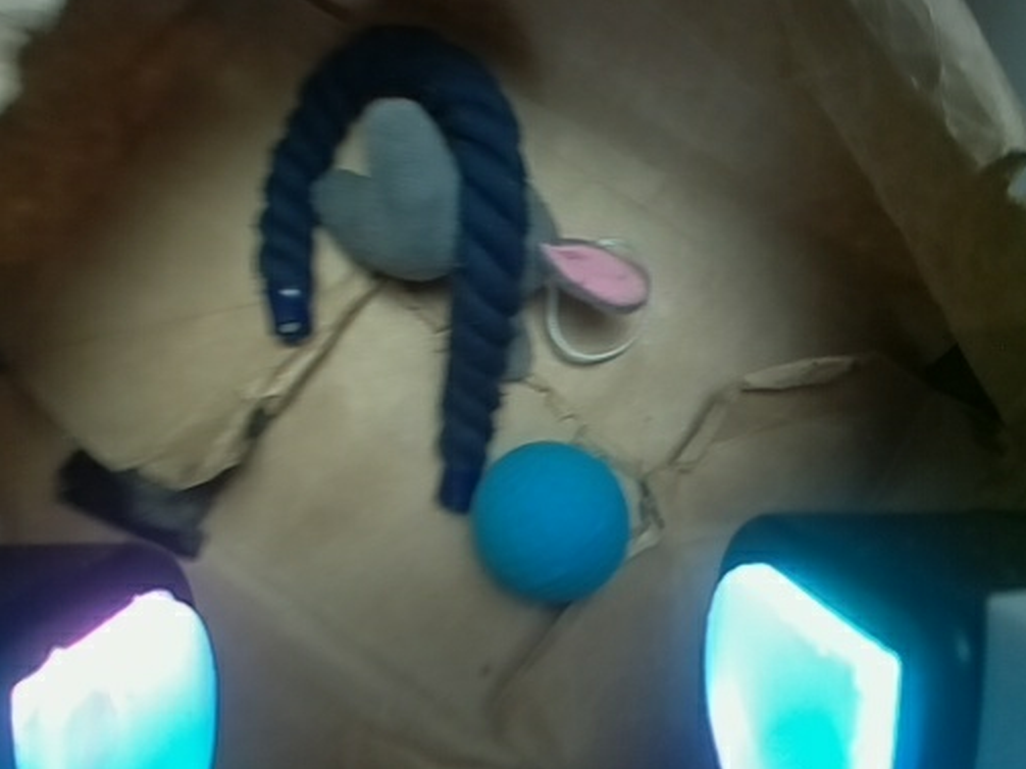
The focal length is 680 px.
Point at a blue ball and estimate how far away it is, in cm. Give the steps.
Pixel: (553, 519)
Opposite edges: (479, 486), (625, 559)
Size in pixels = √((625 - 479)² + (559 - 486)²) = 163 px
Real size ≈ 4.1 cm
Distance from the camera = focal length · real size / size in pixels = 680 · 4.1 / 163 = 17.1 cm
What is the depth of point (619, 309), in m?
0.168
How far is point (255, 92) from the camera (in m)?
0.213
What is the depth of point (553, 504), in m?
0.163
